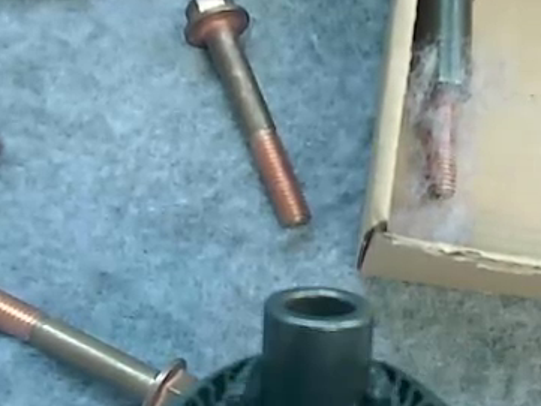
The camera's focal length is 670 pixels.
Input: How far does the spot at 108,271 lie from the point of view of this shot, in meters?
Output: About 0.202 m.
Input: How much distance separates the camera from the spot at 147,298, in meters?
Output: It's 0.199 m away.
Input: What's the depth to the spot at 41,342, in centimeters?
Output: The depth is 19.2 cm.
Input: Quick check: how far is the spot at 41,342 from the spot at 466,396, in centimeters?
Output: 12.0 cm
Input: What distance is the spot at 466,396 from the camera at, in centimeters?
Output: 18.7 cm or so.
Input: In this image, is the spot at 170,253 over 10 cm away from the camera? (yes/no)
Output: yes
